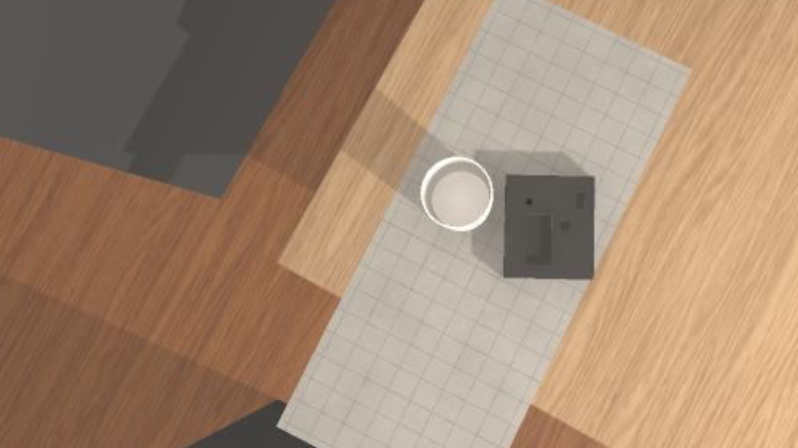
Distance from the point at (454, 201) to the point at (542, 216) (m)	0.121
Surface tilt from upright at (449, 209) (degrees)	90
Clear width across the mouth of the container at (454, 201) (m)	0.086
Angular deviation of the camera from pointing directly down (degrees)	8
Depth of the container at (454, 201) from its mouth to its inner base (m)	0.105
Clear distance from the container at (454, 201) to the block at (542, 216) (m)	0.017
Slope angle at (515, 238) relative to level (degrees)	0
